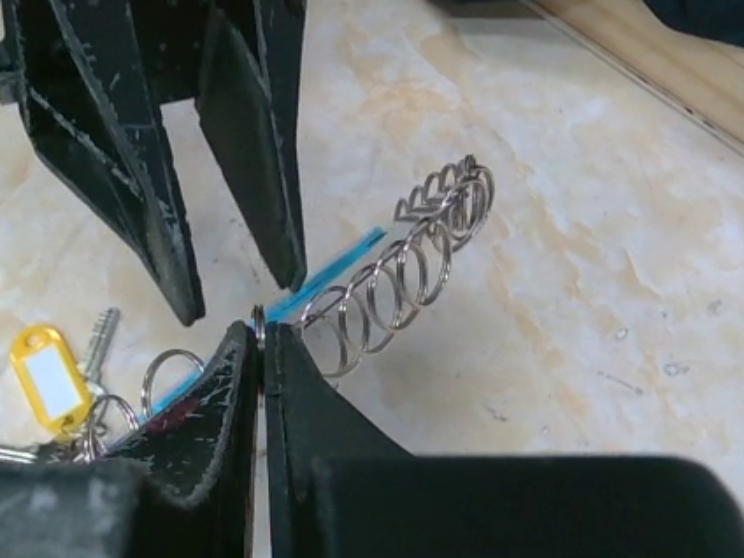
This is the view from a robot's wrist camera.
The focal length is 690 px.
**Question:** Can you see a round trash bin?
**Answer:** no

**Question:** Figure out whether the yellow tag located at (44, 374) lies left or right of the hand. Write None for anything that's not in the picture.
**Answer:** Left!

